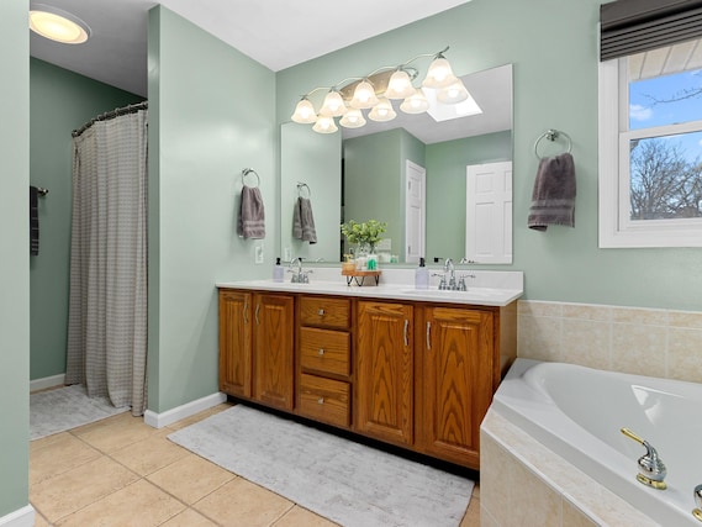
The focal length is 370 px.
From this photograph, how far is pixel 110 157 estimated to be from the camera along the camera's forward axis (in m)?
2.63

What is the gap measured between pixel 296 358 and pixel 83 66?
298 cm

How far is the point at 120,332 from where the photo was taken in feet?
8.32

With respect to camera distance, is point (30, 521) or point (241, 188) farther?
point (241, 188)

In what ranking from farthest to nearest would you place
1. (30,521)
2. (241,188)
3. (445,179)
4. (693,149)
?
(241,188) → (445,179) → (693,149) → (30,521)

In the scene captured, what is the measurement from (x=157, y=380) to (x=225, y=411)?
494 mm

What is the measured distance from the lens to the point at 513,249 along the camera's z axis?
2.14m

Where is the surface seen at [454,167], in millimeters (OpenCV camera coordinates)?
(651, -605, 2336)

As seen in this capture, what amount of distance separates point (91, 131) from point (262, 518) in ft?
9.71

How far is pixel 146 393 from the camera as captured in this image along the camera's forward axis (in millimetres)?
2436

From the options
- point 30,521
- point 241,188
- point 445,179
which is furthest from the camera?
point 241,188

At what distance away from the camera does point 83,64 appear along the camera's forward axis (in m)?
3.00

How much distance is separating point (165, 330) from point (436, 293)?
5.49 feet

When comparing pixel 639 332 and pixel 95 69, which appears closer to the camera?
pixel 639 332

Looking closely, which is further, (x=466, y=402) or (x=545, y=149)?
(x=545, y=149)

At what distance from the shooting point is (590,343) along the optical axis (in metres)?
1.91

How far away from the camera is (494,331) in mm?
1630

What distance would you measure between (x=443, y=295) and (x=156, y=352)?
179 cm

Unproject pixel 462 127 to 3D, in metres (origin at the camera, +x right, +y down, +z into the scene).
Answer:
(0.69, -0.84, 2.30)

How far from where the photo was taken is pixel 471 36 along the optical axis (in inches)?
88.8

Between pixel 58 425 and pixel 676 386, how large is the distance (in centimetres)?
328

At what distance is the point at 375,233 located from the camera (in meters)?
2.62

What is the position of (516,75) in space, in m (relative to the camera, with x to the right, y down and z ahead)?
(0.94, -1.07, 2.12)
